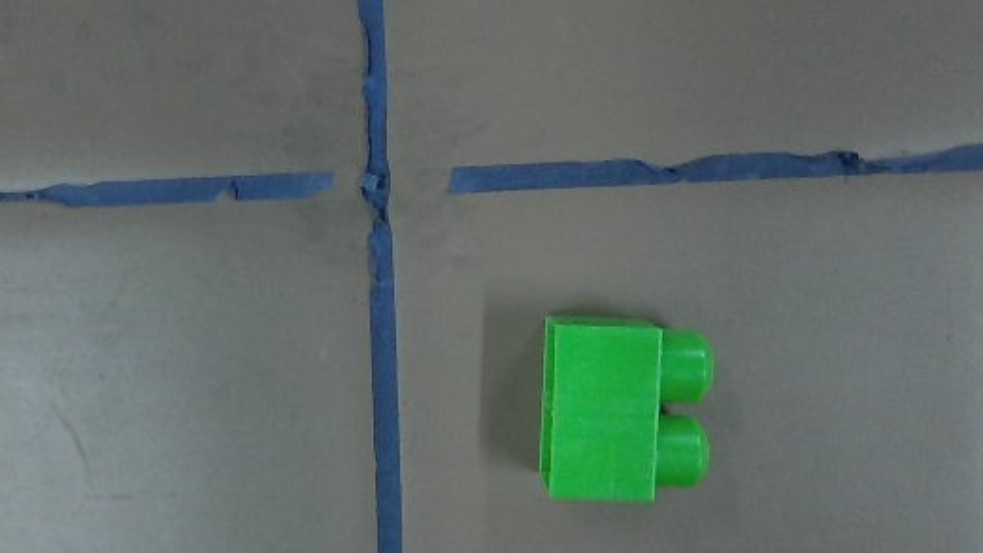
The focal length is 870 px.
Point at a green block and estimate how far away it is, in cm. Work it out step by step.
Pixel: (621, 412)
Edge pixels: (622, 501), (630, 322)
Size in the image = sqrt((630 - 622)^2 + (501 - 322)^2) = 179 px
Physical size ≈ 6.5 cm
Distance = focal length * physical size / size in the image = 870 * 6.5 / 179 = 31.6 cm
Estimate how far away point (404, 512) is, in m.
0.351
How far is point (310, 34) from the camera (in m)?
0.340
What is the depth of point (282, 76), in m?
0.342
